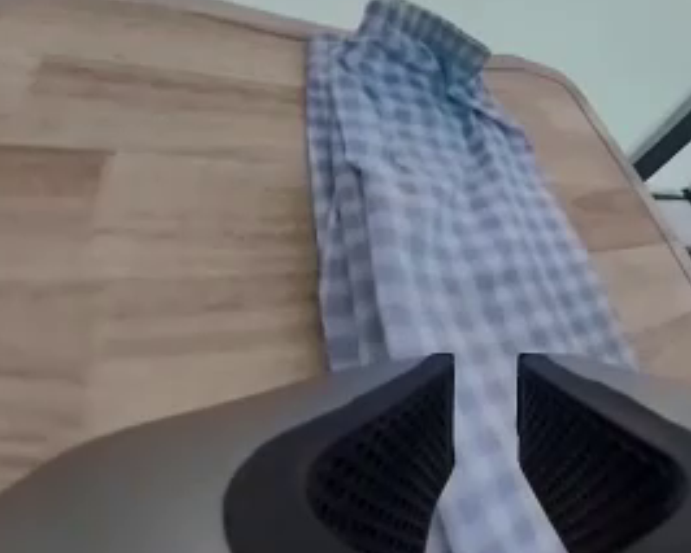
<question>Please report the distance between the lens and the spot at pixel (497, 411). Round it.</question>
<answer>20 cm or so.</answer>
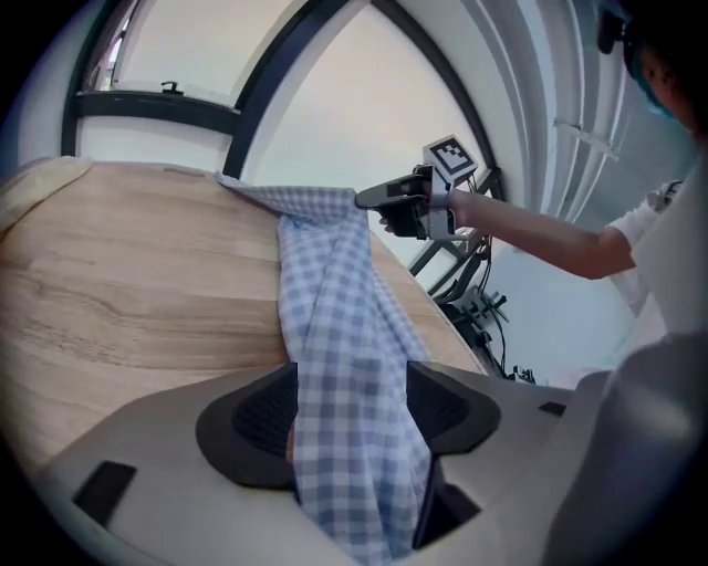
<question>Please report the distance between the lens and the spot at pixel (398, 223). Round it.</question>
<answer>27 cm or so.</answer>
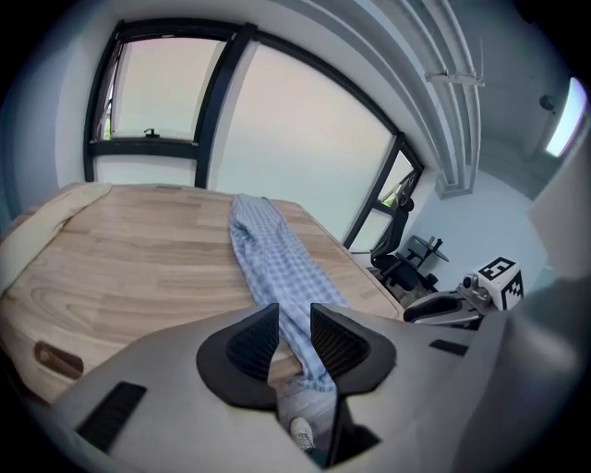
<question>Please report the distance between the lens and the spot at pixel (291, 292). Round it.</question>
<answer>25 cm or so.</answer>
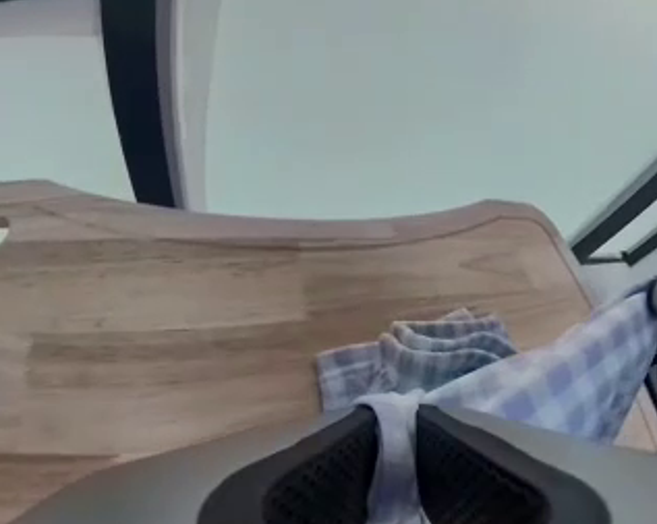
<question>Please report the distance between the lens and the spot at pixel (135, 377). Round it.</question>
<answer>19 cm or so.</answer>
